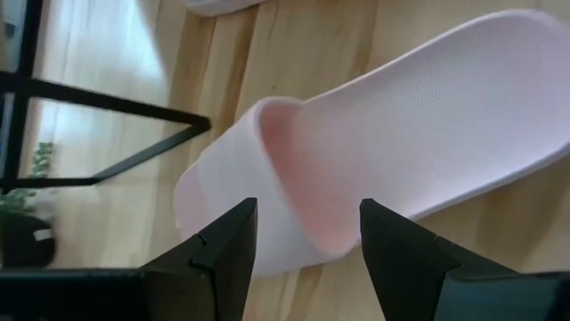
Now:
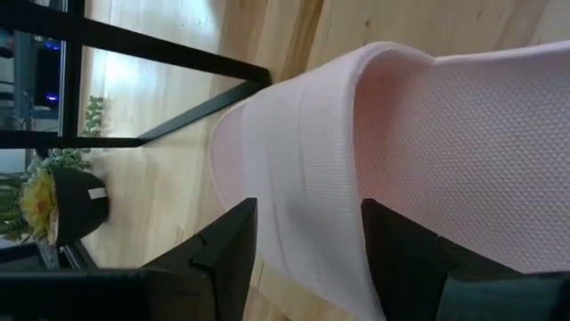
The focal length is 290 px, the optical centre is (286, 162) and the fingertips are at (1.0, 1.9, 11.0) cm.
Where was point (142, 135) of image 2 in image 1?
[95, 175]
